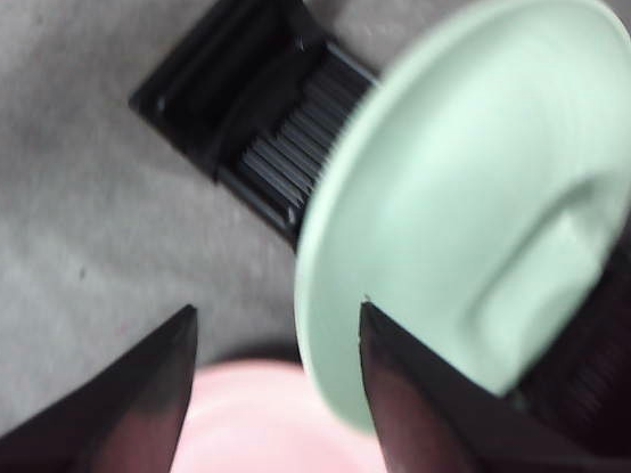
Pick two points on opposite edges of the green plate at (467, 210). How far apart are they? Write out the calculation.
Physical span ≈ 18.7 cm
Edge pixels: (333, 408), (603, 4)
Span in pixels = √((603 - 333)² + (408 - 4)²) = 486 px
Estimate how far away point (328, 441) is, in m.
0.281
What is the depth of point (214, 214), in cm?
32.3
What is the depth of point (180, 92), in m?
0.259
